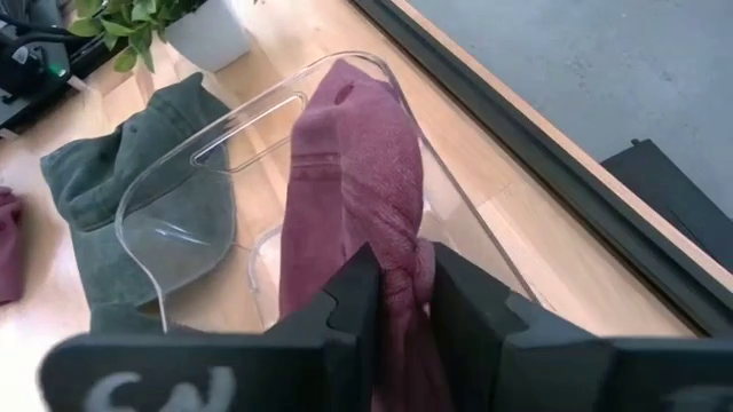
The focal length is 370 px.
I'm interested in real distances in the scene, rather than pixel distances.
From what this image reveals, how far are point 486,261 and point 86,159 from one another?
1.128 feet

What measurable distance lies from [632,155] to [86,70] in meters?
0.795

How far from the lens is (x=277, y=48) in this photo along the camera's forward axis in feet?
1.268

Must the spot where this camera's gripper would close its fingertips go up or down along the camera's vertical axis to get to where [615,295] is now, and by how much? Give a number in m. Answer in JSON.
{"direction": "down", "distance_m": 0.034}

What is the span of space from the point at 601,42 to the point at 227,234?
1.363 metres

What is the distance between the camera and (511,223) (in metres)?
0.247

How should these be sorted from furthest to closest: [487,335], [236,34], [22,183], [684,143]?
[684,143] > [22,183] > [236,34] > [487,335]

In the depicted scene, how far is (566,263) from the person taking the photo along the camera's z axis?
0.228m

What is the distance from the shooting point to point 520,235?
0.242 m

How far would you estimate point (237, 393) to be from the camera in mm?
35

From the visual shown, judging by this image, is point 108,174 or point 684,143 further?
point 684,143

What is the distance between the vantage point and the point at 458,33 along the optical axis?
4.512 ft

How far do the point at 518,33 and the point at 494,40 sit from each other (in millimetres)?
83

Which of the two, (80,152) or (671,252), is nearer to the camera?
(671,252)

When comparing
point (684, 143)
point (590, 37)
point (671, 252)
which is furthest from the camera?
point (590, 37)

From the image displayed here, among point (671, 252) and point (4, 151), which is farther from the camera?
point (4, 151)

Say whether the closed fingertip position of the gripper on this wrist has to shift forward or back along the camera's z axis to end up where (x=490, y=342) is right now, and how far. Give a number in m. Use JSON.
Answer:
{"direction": "back", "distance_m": 0.043}

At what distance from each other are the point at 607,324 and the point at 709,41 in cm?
135.3

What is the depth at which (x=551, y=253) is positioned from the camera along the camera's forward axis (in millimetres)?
233

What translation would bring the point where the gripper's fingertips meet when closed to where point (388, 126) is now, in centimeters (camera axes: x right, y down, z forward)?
(-0.5, -4.1, -0.5)

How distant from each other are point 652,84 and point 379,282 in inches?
53.41

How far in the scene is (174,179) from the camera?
30.7 centimetres

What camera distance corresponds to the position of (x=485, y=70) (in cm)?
29.4

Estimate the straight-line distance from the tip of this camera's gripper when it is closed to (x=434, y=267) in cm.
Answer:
1.6

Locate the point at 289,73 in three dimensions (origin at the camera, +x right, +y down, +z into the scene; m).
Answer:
(-0.078, -0.131, 0.367)

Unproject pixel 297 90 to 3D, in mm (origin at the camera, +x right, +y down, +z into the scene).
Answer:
(-67, -109, 354)

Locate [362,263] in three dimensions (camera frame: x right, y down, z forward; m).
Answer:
(-0.001, 0.014, 0.091)
